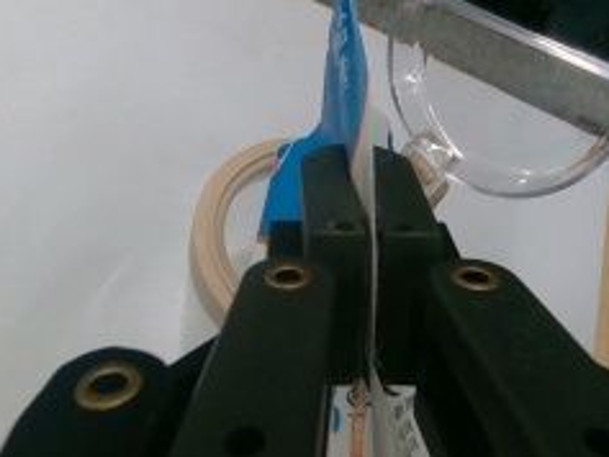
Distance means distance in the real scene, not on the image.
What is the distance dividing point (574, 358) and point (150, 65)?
307mm

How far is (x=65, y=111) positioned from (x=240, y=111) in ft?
0.307

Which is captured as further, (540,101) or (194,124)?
(194,124)

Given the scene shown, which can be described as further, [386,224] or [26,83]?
[26,83]

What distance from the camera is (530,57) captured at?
0.169 metres

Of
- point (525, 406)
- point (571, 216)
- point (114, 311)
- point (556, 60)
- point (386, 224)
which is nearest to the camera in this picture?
point (525, 406)

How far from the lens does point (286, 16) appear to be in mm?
369

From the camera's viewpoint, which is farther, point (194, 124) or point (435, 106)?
point (194, 124)

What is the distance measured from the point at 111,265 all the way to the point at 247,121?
0.113 meters

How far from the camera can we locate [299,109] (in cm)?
33.2

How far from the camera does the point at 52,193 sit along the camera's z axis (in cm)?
27.1

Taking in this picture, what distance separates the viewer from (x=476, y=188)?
18.0 centimetres

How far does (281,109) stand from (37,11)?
15.4 cm

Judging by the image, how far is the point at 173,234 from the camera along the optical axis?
275 mm

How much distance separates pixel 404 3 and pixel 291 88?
171 mm

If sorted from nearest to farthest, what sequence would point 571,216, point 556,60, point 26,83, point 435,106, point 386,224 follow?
point 386,224
point 556,60
point 435,106
point 26,83
point 571,216

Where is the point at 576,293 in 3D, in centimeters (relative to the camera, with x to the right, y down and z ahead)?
(15.4, 3.7, 31.4)

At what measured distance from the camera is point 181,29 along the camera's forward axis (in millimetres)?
342

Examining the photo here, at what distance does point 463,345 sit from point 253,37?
1.054ft

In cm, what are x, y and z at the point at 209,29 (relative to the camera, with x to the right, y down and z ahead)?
(-6.0, -12.5, 34.7)

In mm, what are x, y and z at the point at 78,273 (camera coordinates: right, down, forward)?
(-103, 20, 256)

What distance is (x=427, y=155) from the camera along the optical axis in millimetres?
195

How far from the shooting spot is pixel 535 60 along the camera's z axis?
168 mm
